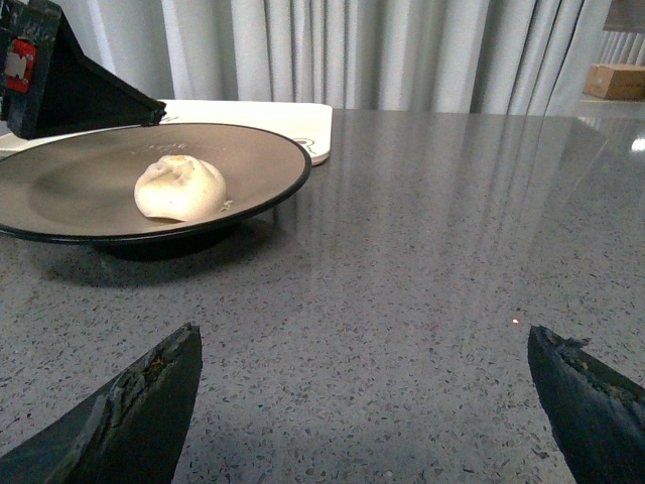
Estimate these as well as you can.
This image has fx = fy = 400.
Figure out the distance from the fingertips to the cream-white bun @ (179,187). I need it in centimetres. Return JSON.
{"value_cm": 18.6}
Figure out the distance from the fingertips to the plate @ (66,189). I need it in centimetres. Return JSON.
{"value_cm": 28.6}
